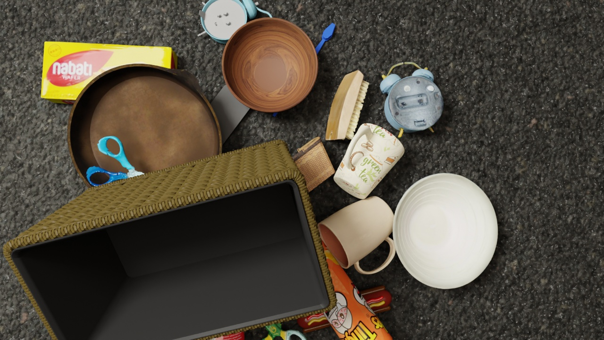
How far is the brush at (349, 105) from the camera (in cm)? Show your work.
Opposite edges: (357, 70), (337, 140)
Physical span across the line of sight ≈ 11.9 cm
Span in pixels = sqrt((357 - 337)^2 + (140 - 70)^2) = 73 px
Focal length ≈ 430 px
Depth = focal length * physical span / span in pixels = 430 * 11.9 / 73 = 70.1 cm
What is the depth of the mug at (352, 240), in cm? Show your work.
Opposite edges: (370, 196), (370, 274)
Physical span across the line of sight ≈ 12.0 cm
Span in pixels = 274 - 196 = 78 px
Depth = focal length * physical span / span in pixels = 430 * 12.0 / 78 = 66.2 cm
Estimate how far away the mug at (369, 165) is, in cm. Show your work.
Opposite edges: (388, 131), (347, 192)
Physical span across the line of sight ≈ 11.3 cm
Span in pixels = sqrt((388 - 347)^2 + (192 - 131)^2) = 73 px
Depth = focal length * physical span / span in pixels = 430 * 11.3 / 73 = 66.6 cm
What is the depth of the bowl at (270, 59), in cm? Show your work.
Opposite edges: (221, 65), (317, 65)
Physical span across the line of sight ≈ 15.4 cm
Span in pixels = 317 - 221 = 96 px
Depth = focal length * physical span / span in pixels = 430 * 15.4 / 96 = 69.0 cm
